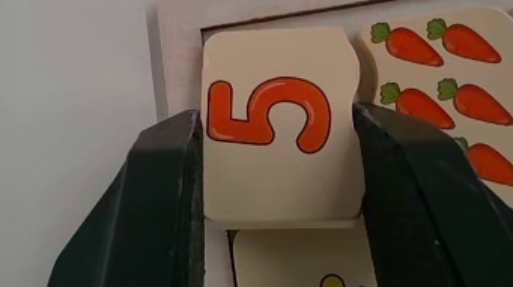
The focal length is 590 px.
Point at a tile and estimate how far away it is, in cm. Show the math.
Location: (280, 146)
Endpoints: (277, 31), (285, 226)
Apparent span = √((285 - 277)² + (226 - 31)²) = 195 px
True span ≈ 3.4 cm
Distance = focal length × true span / apparent span = 590 × 3.4 / 195 = 10.3 cm
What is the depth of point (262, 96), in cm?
10.2
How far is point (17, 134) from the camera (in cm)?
11.6
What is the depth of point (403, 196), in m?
0.076
